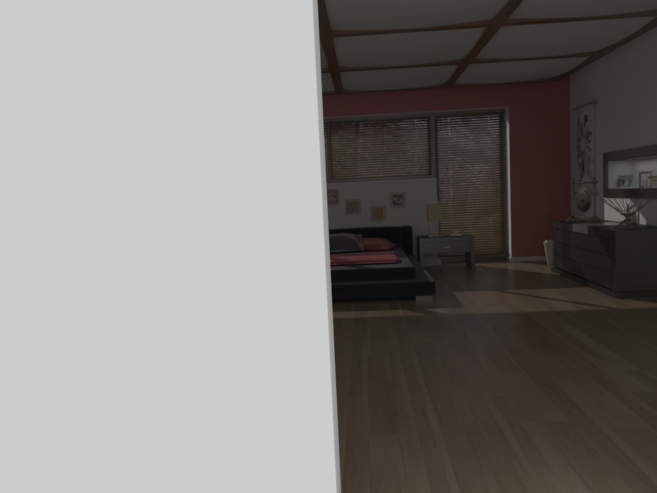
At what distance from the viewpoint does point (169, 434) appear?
162cm

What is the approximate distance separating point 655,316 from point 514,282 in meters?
1.91

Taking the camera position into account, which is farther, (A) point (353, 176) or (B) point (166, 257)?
(A) point (353, 176)

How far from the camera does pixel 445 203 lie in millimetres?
7998

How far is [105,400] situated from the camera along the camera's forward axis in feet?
5.30

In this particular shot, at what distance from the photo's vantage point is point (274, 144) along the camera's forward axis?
152 cm

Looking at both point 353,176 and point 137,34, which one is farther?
point 353,176

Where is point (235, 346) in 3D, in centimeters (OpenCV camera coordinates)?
(-26, 28, 158)

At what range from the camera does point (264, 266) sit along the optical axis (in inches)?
61.1

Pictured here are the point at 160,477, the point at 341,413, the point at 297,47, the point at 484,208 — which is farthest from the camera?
the point at 484,208

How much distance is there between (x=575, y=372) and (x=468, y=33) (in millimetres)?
3070

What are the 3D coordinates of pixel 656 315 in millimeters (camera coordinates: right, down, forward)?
(2541, 534, 4405)

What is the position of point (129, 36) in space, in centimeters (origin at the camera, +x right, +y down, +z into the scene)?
(-53, -56, 151)

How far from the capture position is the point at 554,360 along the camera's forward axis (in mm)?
3420

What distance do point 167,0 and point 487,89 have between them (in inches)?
268

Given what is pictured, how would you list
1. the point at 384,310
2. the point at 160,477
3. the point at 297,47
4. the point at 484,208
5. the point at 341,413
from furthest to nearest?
the point at 484,208
the point at 384,310
the point at 341,413
the point at 160,477
the point at 297,47

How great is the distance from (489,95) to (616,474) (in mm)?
6364

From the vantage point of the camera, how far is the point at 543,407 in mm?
2707

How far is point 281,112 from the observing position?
1.51 meters

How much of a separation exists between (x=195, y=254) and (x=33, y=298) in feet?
1.59

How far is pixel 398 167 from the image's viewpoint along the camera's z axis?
26.2ft

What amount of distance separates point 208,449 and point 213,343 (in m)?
0.31
